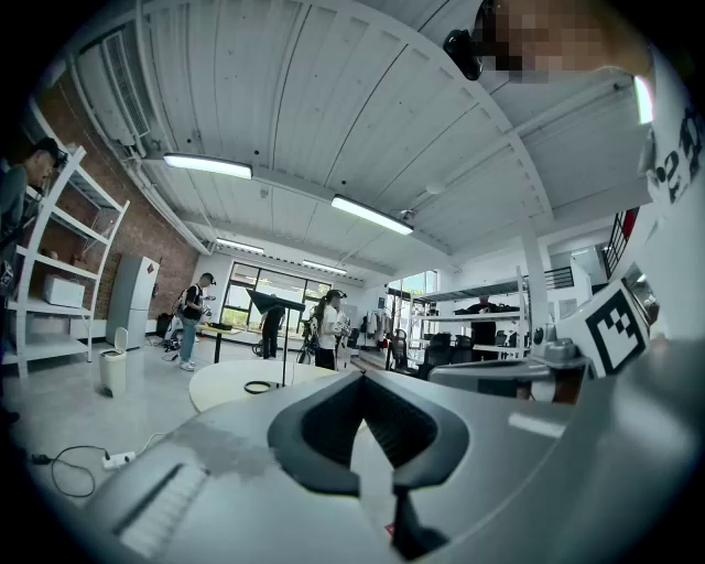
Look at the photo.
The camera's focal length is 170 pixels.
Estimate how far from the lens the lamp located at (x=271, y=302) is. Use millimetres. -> Around 702 millimetres.
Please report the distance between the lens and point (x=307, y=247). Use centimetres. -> Around 353.7 centimetres.
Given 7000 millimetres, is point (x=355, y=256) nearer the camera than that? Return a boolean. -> True
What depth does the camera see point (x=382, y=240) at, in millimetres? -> Around 3046 millimetres.
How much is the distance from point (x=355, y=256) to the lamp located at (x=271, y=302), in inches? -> Around 129.5 inches.
